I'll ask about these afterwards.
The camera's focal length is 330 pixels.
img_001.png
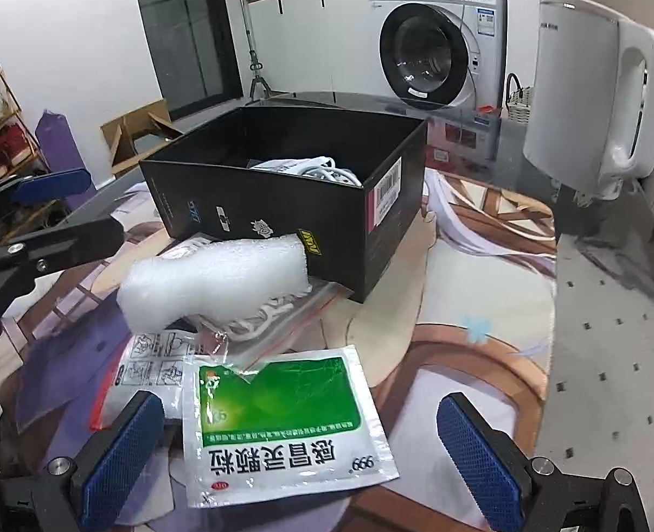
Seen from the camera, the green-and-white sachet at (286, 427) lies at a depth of 125 millimetres.
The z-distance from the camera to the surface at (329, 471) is 114 millimetres.
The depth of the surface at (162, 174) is 208 millimetres.
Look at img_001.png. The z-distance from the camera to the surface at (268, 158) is 307 millimetres.
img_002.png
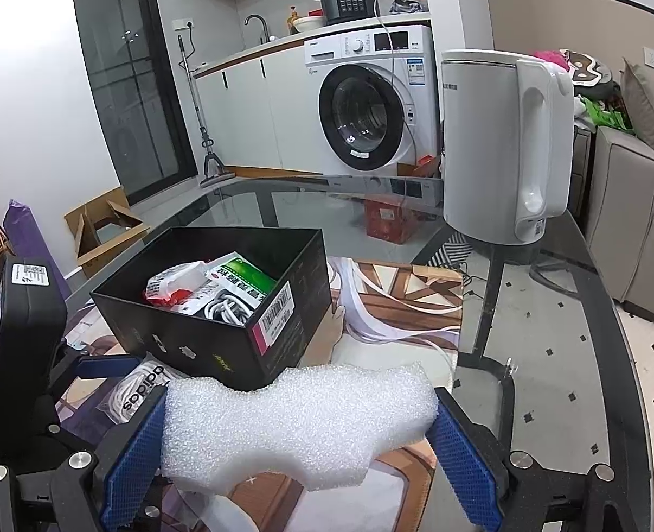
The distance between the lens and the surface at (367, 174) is 1478 millimetres.
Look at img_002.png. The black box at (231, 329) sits 182 millimetres from the camera.
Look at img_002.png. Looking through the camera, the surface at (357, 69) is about 1185 millimetres away.
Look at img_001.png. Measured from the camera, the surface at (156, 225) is 278 millimetres away.
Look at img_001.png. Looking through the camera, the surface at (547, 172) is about 321 millimetres away.
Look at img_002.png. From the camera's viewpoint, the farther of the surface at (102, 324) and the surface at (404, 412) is the surface at (102, 324).
